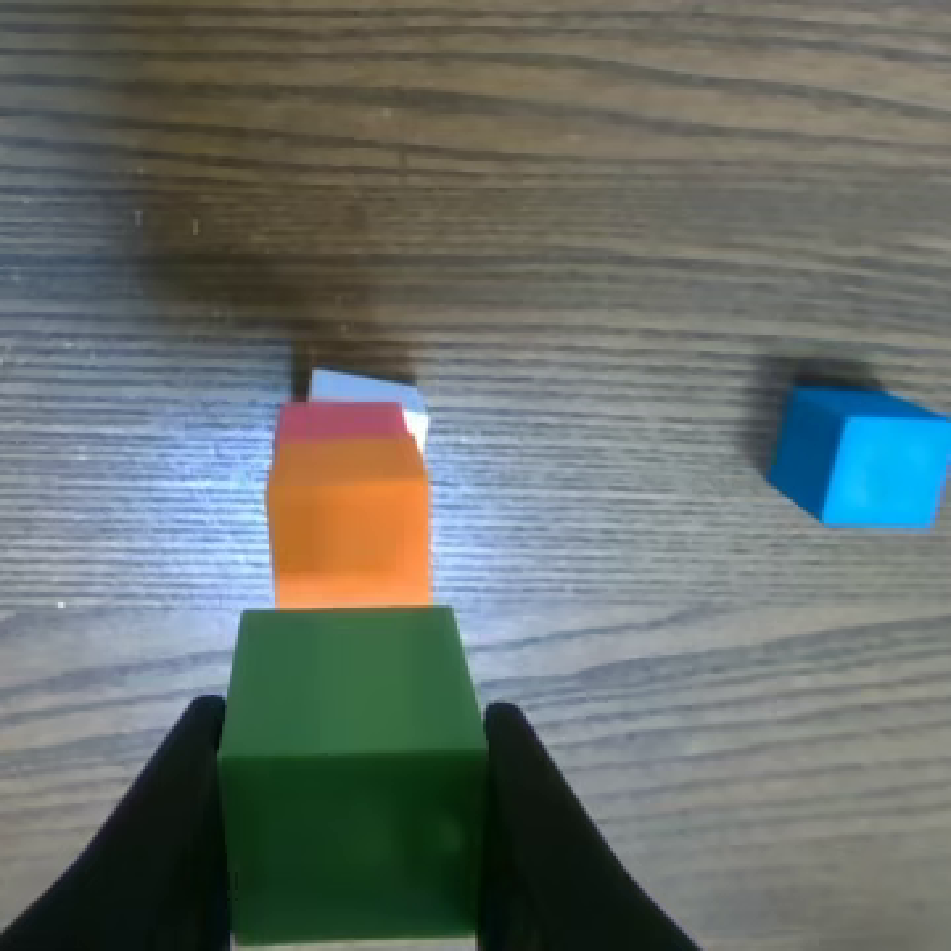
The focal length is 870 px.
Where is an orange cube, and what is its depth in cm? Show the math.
Position in the image: (352, 516)
Edge pixels: (271, 525), (427, 519)
Size in the image = √((427 - 271)² + (525 - 519)²) = 156 px
True size ≈ 2.6 cm
Depth = focal length × true size / size in the image = 870 × 2.6 / 156 = 14.5 cm
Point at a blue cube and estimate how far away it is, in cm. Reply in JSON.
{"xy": [865, 455], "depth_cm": 19.1}
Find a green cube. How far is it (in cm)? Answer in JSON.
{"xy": [342, 767], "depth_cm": 8.4}
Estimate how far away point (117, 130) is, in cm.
19.0
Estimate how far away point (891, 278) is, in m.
0.204
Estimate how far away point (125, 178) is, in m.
0.193
